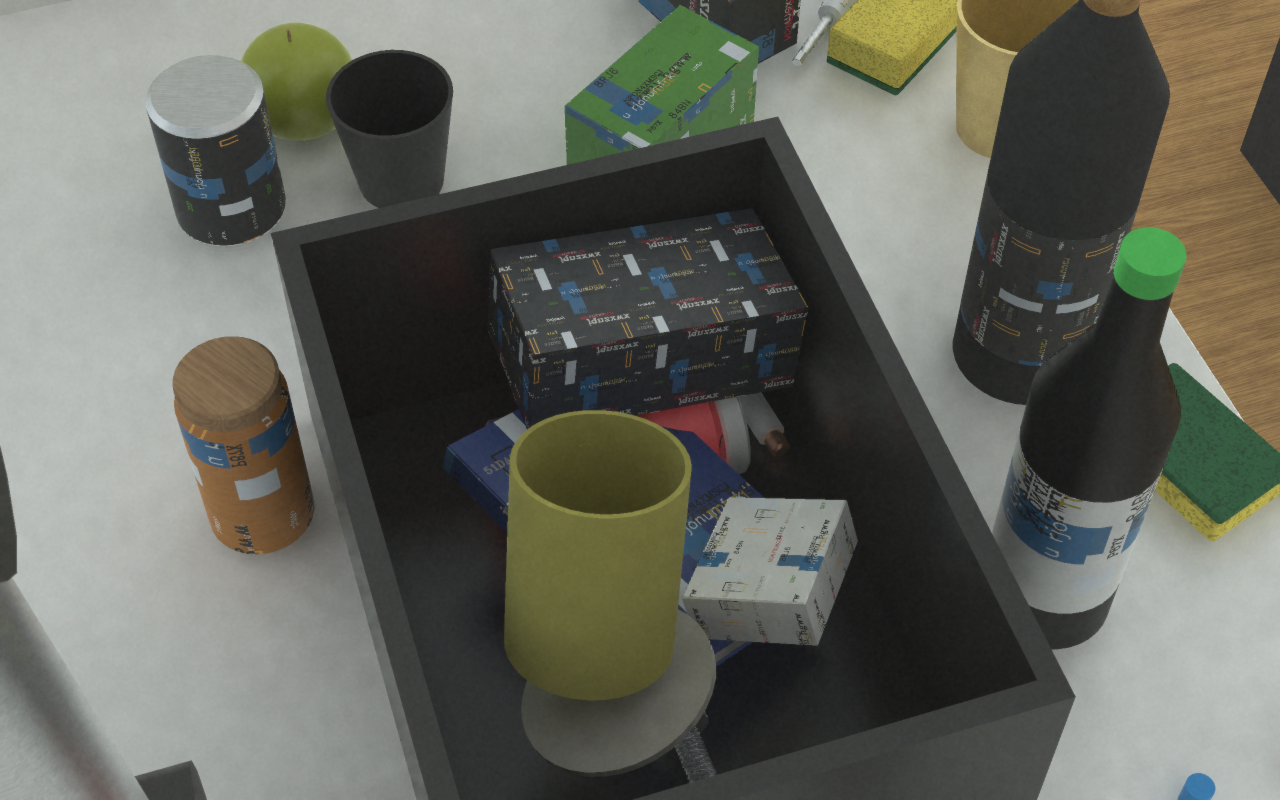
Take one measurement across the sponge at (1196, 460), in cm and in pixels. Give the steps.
Actual size ≈ 7.0 cm
Edges: (1164, 498), (1236, 415)
Size in pixels = √((1236 - 1164)² + (498 - 415)²) = 110 px
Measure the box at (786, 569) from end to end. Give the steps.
Actual size ≈ 7.7 cm
Edges: (697, 565), (844, 573)
Size in pixels = √((844 - 697)² + (573 - 565)²) = 147 px
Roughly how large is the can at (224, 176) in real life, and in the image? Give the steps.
Actual size ≈ 12.5 cm
Edges: (194, 57), (241, 243)
Size in pixels = √((241 - 194)² + (243 - 57)²) = 192 px
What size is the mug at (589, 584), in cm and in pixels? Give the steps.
Actual size ≈ 14.1 cm
Edges: (579, 699), (605, 411)
Size in pixels = √((605 - 579)² + (699 - 411)²) = 289 px
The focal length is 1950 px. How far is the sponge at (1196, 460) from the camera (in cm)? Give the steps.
Distance from the camera = focal length · actual size / size in pixels = 1950 · 7.0 / 110 = 124.1 cm
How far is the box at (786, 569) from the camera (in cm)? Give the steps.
Distance from the camera = focal length · actual size / size in pixels = 1950 · 7.7 / 147 = 102.1 cm
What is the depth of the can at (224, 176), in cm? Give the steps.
Distance from the camera = focal length · actual size / size in pixels = 1950 · 12.5 / 192 = 127.0 cm
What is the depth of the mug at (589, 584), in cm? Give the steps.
Distance from the camera = focal length · actual size / size in pixels = 1950 · 14.1 / 289 = 95.1 cm
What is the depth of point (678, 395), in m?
1.118
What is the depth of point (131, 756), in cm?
107.8
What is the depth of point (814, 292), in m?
1.110
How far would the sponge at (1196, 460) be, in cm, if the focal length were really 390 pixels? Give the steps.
Distance from the camera = focal length · actual size / size in pixels = 390 · 7.0 / 110 = 24.8 cm
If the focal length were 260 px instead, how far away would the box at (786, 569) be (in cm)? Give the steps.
Distance from the camera = focal length · actual size / size in pixels = 260 · 7.7 / 147 = 13.6 cm
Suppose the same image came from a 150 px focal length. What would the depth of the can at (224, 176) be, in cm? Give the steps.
Distance from the camera = focal length · actual size / size in pixels = 150 · 12.5 / 192 = 9.8 cm
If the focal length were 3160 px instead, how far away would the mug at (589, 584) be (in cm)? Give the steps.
Distance from the camera = focal length · actual size / size in pixels = 3160 · 14.1 / 289 = 154.2 cm
